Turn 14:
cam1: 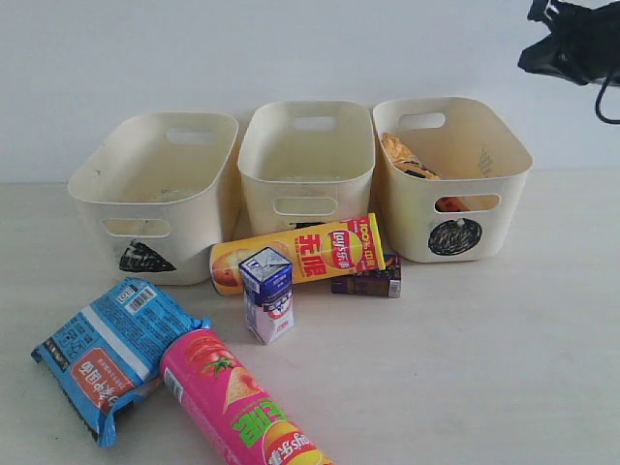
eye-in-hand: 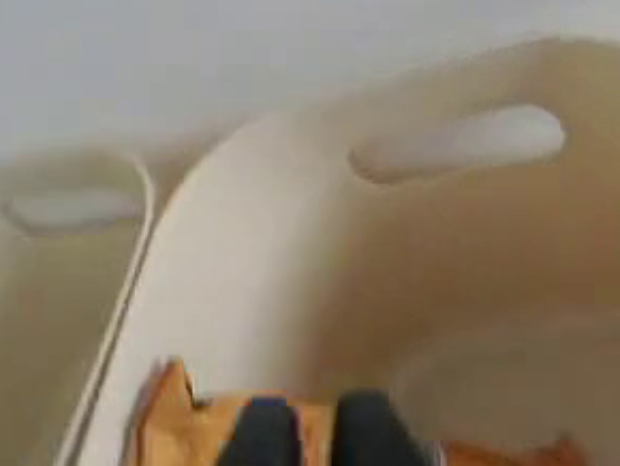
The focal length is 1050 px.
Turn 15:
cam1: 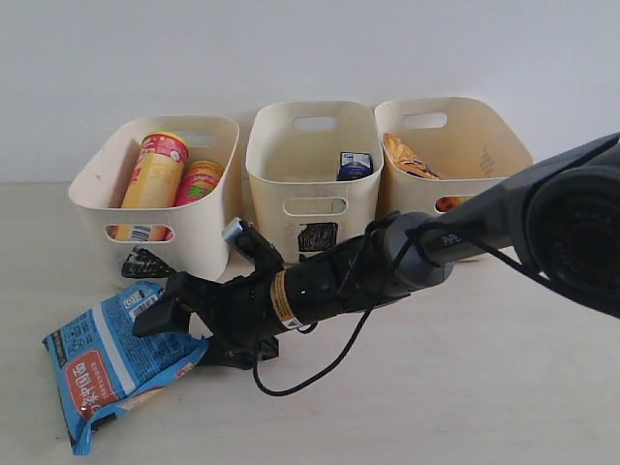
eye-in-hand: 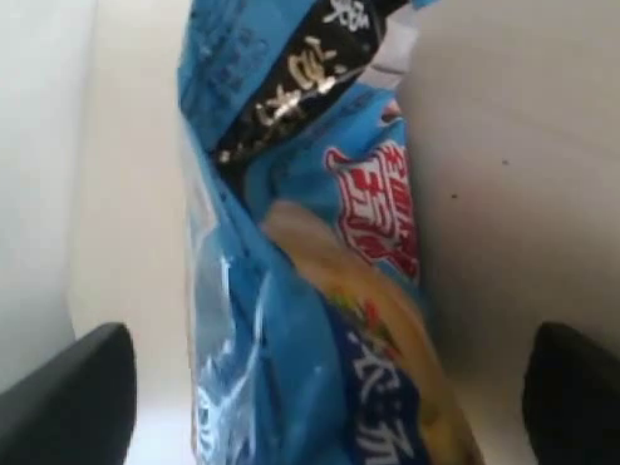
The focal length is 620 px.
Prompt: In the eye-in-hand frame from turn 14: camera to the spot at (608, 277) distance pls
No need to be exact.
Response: It's 38cm away.

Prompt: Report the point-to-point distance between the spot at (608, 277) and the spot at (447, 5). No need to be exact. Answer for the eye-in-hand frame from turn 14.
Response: Approximately 13cm.

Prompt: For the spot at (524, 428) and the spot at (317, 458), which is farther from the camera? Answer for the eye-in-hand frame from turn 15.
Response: The spot at (524, 428) sits farther back.

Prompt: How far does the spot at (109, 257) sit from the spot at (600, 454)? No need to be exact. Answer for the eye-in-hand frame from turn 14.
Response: Roughly 22cm.

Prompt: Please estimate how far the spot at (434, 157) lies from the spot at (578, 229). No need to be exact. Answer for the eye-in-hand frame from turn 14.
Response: Roughly 6cm in a straight line.

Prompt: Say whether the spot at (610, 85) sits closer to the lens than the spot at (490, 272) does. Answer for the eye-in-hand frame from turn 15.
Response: Yes.

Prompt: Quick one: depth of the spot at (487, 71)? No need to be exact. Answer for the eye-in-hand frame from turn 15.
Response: It's about 14cm away.

